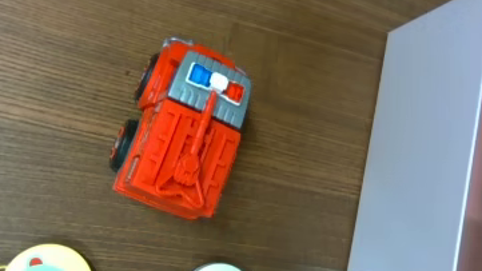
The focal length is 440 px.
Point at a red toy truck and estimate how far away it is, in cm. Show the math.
Pixel: (174, 154)
Endpoints: (143, 113), (235, 149)
Size in pixels = sqrt((235 - 143)**2 + (149 - 113)**2) = 99 px
True size ~ 5.1 cm
Distance = focal length * true size / size in pixels = 440 * 5.1 / 99 = 22.7 cm
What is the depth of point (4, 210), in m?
0.246
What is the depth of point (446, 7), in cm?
28.6
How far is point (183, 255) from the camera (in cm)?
28.0
